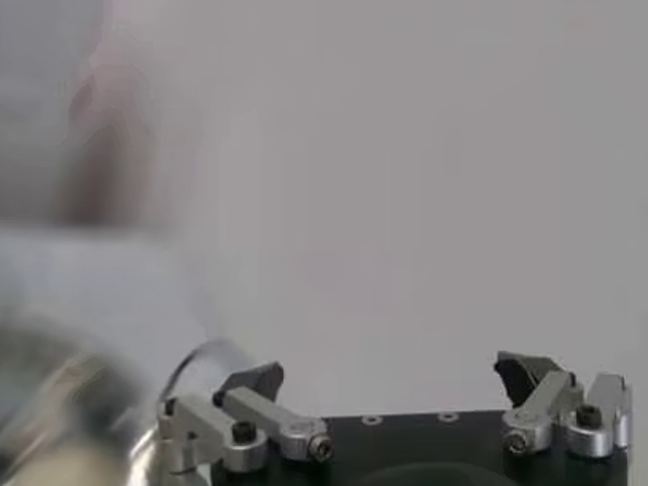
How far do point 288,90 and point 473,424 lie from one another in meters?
0.54

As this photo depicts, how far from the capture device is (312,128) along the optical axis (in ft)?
2.00

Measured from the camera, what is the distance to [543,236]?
16.19 inches

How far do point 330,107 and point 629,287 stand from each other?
1.206 ft

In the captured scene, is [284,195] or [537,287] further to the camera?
[284,195]

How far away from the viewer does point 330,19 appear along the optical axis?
2.017 ft

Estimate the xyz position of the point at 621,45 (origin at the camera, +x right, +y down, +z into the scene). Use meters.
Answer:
(0.232, -0.154, 0.390)

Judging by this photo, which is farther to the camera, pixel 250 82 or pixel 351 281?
pixel 250 82

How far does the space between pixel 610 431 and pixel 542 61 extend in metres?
0.37

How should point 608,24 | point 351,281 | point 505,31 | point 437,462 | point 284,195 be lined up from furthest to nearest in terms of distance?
point 284,195, point 351,281, point 505,31, point 608,24, point 437,462

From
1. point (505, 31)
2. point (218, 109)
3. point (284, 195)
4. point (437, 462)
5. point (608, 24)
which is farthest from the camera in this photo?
point (218, 109)

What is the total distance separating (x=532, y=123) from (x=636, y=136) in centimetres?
8.0

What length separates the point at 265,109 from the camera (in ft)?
2.15

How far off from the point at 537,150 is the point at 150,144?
581 mm

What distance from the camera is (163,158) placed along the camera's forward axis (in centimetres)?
77.4

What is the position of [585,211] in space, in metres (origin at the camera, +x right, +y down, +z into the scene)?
(0.204, -0.025, 0.394)

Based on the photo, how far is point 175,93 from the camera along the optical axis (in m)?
0.78

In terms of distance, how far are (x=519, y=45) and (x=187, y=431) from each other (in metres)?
0.41

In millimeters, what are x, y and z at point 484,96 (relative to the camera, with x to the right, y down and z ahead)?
(143, -130, 457)

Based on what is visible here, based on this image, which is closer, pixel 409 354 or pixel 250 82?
pixel 409 354

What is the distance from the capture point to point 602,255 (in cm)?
38.4

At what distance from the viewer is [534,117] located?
0.42 metres

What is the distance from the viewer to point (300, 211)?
0.60 metres
